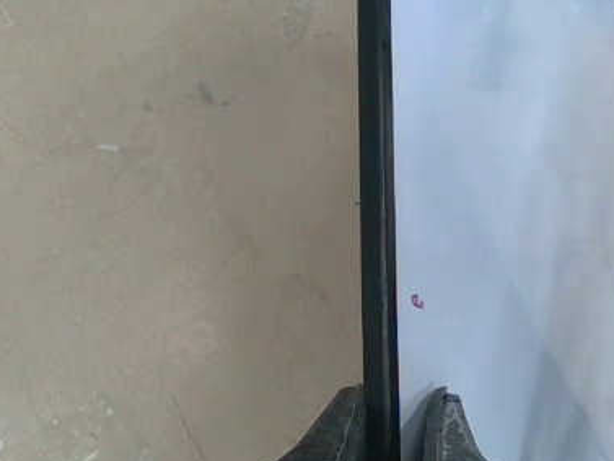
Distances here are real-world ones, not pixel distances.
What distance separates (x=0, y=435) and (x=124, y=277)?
8.4 cm

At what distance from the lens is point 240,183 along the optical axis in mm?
360

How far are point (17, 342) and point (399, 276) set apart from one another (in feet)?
0.791

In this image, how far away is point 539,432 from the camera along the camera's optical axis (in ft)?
0.663

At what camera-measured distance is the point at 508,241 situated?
0.643ft

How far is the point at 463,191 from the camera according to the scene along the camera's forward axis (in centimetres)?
17.3

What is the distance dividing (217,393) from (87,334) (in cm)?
6.3

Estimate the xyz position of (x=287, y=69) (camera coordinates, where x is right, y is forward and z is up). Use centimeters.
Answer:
(-0.8, 37.7, 8.2)

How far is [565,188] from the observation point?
0.250 meters

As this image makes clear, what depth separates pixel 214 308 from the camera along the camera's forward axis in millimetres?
346

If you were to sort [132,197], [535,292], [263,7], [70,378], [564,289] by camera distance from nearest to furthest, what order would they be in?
[535,292]
[564,289]
[70,378]
[132,197]
[263,7]

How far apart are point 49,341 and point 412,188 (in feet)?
0.766

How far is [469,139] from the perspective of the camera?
180 mm

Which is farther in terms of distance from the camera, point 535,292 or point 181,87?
point 181,87

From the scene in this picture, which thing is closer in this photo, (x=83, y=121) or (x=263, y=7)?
(x=83, y=121)

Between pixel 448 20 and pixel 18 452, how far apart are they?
26.0cm

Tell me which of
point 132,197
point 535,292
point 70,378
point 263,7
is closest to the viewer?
point 535,292

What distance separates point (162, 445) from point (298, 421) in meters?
0.063

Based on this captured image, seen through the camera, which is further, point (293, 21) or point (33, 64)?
point (293, 21)

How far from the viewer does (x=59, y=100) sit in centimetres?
35.4

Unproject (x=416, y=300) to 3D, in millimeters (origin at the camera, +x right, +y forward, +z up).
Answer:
(23, 143, -14)

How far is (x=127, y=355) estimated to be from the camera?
13.18 inches

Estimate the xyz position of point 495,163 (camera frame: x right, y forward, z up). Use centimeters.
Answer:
(5.3, 19.3, 1.9)
